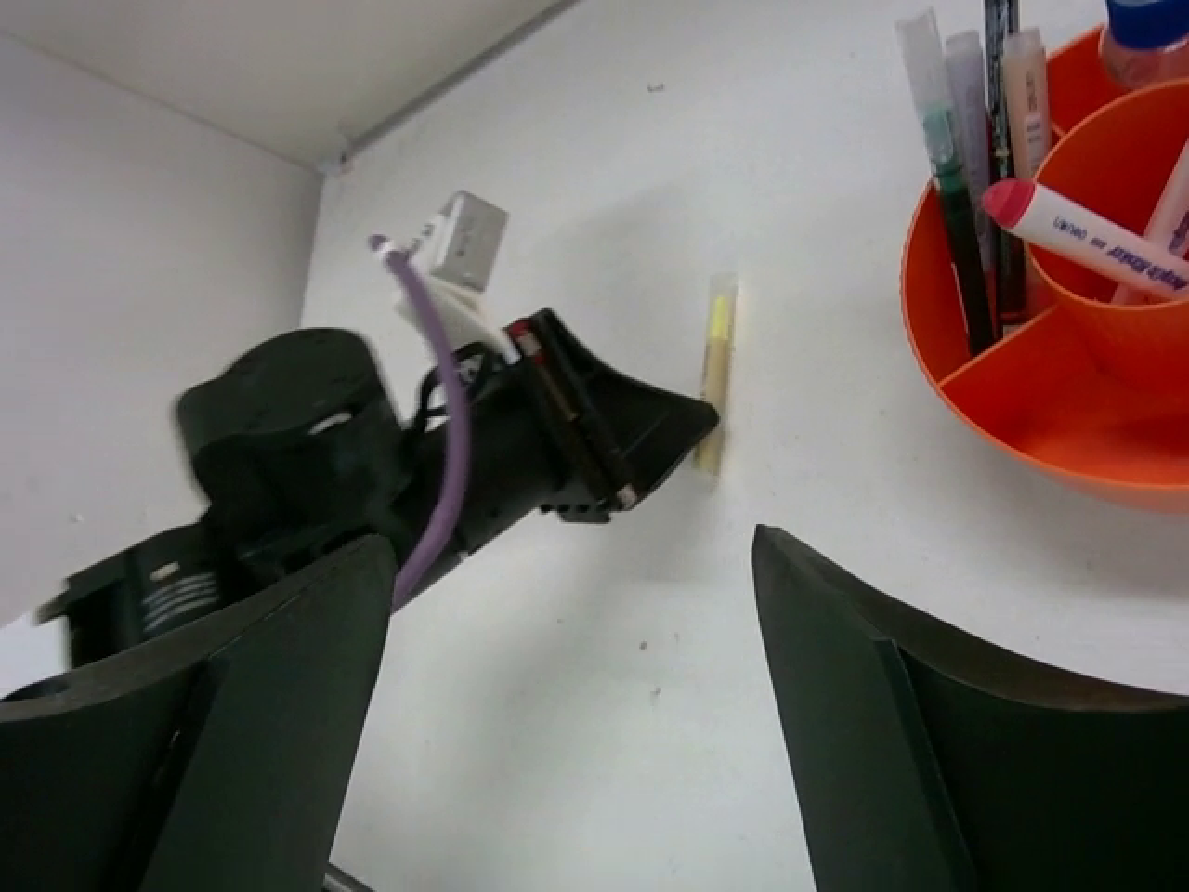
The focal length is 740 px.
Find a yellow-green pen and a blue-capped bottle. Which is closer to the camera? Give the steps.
Yellow-green pen: at (725, 287), depth: about 42.8 cm
Blue-capped bottle: at (1145, 36), depth: about 19.3 cm
Compare the depths: 19.3 < 42.8
Answer: blue-capped bottle
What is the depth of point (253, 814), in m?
0.089
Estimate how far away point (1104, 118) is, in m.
0.199
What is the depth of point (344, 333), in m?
0.256
